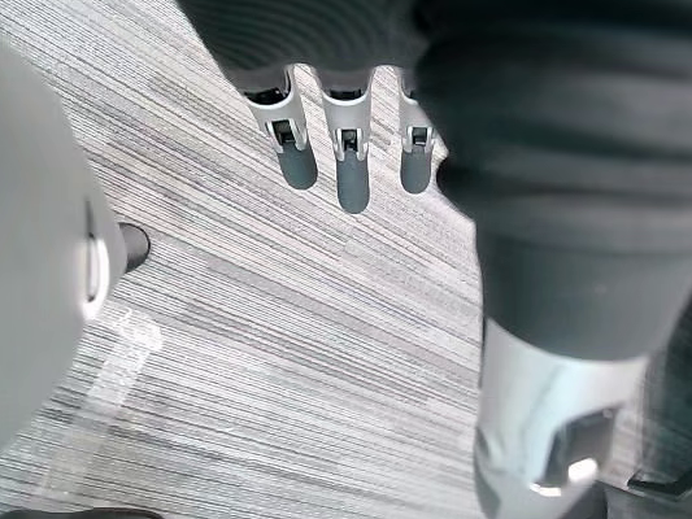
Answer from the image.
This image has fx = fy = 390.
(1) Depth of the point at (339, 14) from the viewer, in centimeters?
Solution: 6.6 centimeters
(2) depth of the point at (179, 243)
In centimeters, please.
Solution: 51.2 centimeters
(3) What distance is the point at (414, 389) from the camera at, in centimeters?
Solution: 64.0 centimeters
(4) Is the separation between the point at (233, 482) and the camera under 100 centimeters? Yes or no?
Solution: yes
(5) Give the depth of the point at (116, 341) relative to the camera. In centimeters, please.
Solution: 48.1 centimeters
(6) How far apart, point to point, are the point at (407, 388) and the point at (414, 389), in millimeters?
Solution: 16 millimeters
